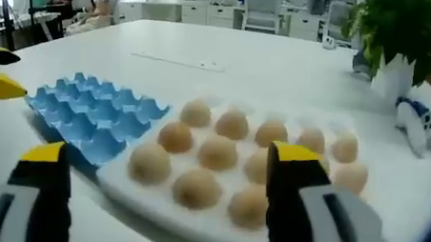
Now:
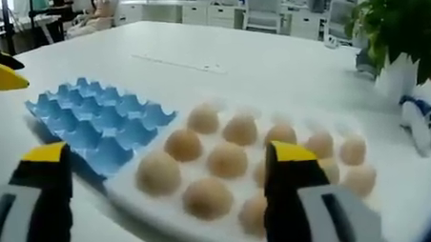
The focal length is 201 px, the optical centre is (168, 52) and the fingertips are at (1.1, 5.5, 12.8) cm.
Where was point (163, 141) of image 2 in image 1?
[156, 134]
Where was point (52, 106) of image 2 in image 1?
[50, 99]
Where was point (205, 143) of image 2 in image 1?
[197, 136]
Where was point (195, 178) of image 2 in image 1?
[186, 169]
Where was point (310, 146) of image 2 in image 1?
[302, 142]
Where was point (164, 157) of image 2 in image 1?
[156, 148]
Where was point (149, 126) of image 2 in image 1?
[143, 119]
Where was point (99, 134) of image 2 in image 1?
[94, 126]
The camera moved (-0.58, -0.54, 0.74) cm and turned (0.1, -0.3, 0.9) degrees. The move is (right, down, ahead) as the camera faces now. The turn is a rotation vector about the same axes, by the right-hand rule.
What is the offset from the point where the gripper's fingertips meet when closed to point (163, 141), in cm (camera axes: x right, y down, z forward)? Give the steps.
In image 1: (156, 134)
Lens distortion: small
Without the rotation = (156, 134) rotated by (-0.1, 0.3, -0.9) degrees = (158, 135)
Disparity in y = 135 - 141 = -6 px, too small to triangulate
Estimated depth ≈ 21.2 cm
Right of the camera ≈ -0.6 cm
Down from the camera ≈ 10.1 cm
From the fingertips = (right, down, depth) - fingertips = (-0.6, 10.1, 21.2) - (1.1, 5.5, 12.8) = (-1.7, 4.6, 8.4) cm
Between the fingers? no
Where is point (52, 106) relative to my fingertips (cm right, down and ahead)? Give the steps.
In image 1: (50, 99)
Lens distortion: too large to triangulate
Estimated depth ≈ 27.8 cm
Right of the camera ≈ -18.8 cm
Down from the camera ≈ 8.6 cm
From the fingertips = (right, down, depth) - fingertips = (-18.8, 8.6, 27.8) - (1.1, 5.5, 12.8) = (-19.9, 3.1, 15.0) cm
Between the fingers? no
